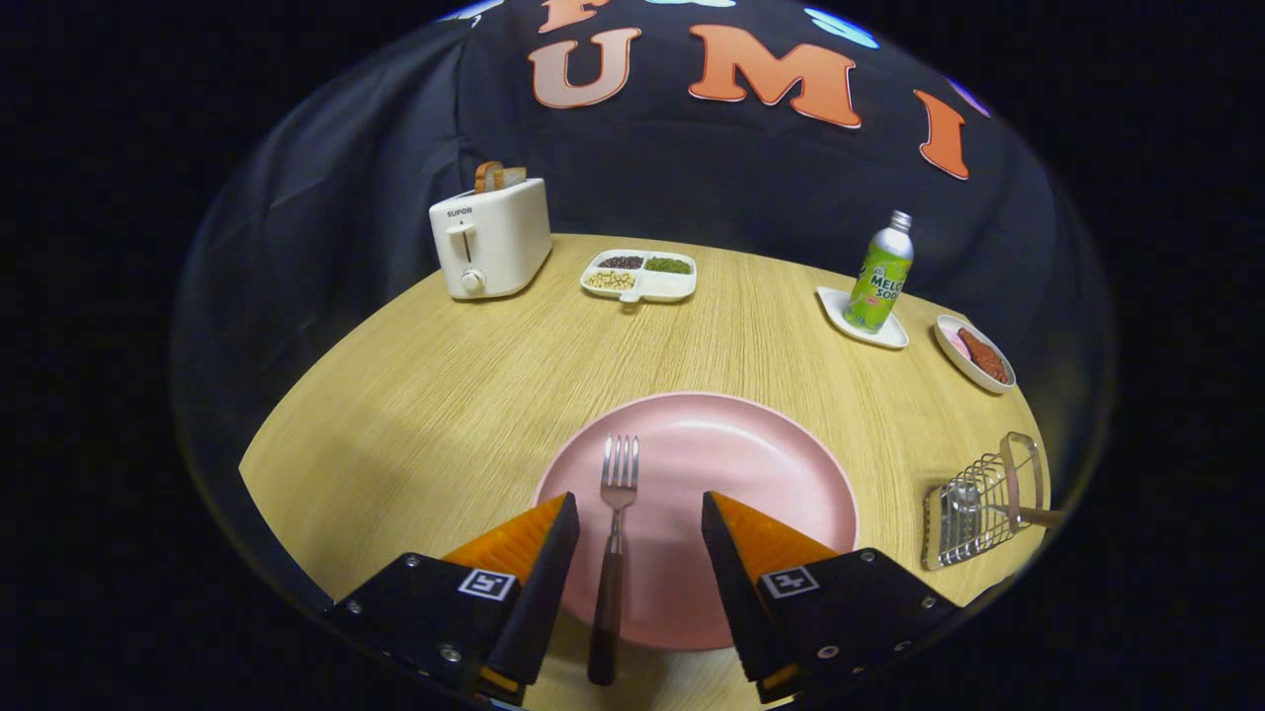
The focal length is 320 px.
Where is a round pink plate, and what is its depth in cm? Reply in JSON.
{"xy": [722, 445], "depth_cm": 22.4}
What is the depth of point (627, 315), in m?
0.375
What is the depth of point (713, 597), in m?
0.136
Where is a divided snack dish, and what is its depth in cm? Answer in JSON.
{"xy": [665, 287], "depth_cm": 40.1}
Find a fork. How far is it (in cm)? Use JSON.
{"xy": [621, 457], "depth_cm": 21.3}
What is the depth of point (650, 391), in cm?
27.9
